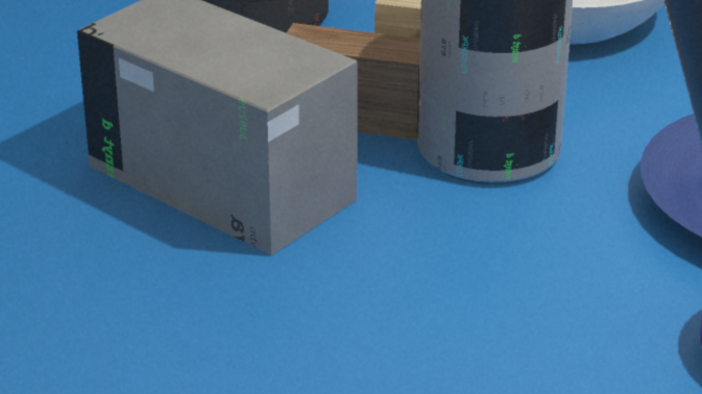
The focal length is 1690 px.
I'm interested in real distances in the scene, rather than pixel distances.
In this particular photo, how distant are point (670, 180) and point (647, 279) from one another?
0.233 feet

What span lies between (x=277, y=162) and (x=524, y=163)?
13.8 centimetres

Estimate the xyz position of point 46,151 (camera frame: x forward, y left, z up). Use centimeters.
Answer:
(87.7, 15.9, 2.4)

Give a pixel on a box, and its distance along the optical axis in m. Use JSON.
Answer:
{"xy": [220, 117], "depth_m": 0.777}

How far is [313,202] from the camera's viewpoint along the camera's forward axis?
2.648 feet

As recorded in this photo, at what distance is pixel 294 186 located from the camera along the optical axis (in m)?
0.790

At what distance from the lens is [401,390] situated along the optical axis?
2.336 ft

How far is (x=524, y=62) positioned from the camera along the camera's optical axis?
2.657ft

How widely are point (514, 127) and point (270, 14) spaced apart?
0.199 metres

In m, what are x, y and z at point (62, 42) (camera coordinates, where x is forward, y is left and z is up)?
(0.982, 0.169, 0.090)

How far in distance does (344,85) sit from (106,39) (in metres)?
0.119

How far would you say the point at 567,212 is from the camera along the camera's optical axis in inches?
32.63

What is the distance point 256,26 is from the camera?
0.824m

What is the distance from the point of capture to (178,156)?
2.657 ft

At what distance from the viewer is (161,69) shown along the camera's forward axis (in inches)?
31.12
